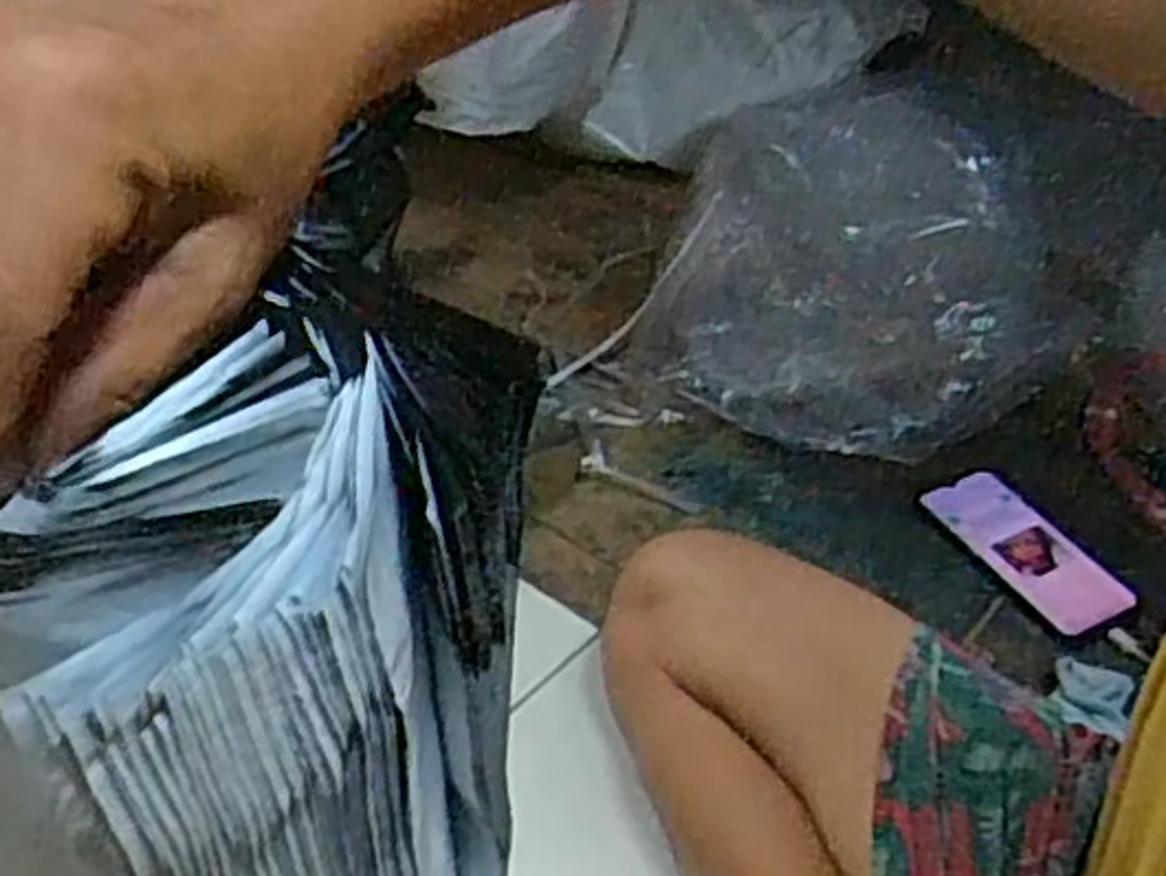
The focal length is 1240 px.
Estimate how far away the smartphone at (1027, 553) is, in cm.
87.7
